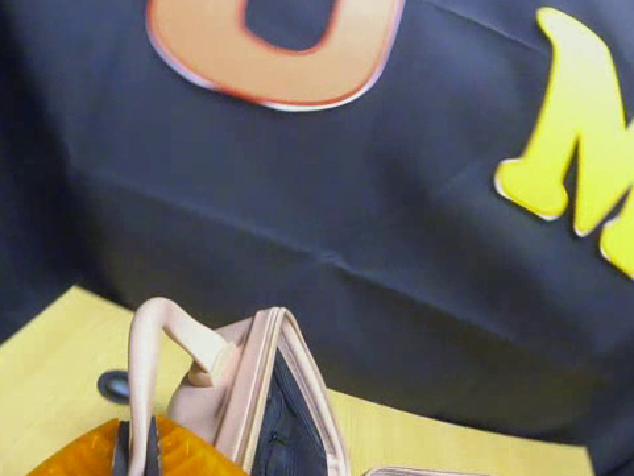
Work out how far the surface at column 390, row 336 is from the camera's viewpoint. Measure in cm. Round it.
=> About 50 centimetres
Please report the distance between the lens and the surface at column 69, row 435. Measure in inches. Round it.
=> About 11 inches
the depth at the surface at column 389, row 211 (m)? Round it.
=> About 0.45 metres
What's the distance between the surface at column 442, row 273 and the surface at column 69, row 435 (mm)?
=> About 426 millimetres
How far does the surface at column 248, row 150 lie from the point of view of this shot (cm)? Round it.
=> About 42 centimetres
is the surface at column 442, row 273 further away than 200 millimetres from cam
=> Yes
